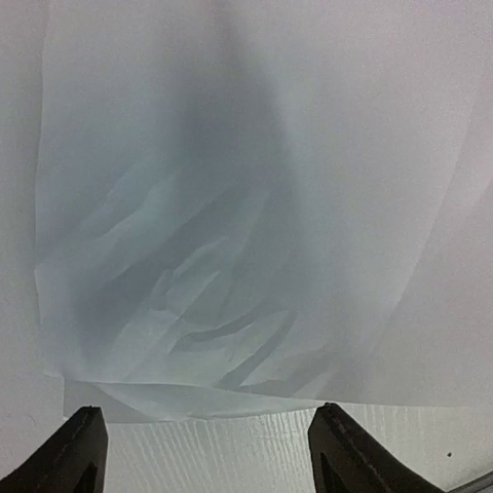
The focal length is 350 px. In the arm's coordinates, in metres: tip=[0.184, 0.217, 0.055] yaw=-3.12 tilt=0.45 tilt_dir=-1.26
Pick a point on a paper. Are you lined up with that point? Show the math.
Paper: at (291, 197)
Where the gripper would land: (231, 355)
Error right in the picture ~ 0.027 m
Error up in the picture ~ 0.070 m
Picture right, in the arm's axes = (cos(yaw), sin(yaw)) = (cos(-3.12), sin(-3.12)) = (-1.000, -0.022)
Picture up, in the arm's axes = (-sin(yaw), cos(yaw)) = (0.022, -1.000)
Move = error right * picture right + error up * picture up = 0.027 * (-1.000, -0.022) + 0.070 * (0.022, -1.000) = (-0.025, -0.071) m
Goal = tip + move = (0.184, 0.217) + (-0.025, -0.071) = (0.159, 0.146) m
Distance to move = sqrt((-0.025)**2 + (-0.071)**2) = 0.075 m
Lined up (within 0.02 m)? 0.075 >= 0.02, so no
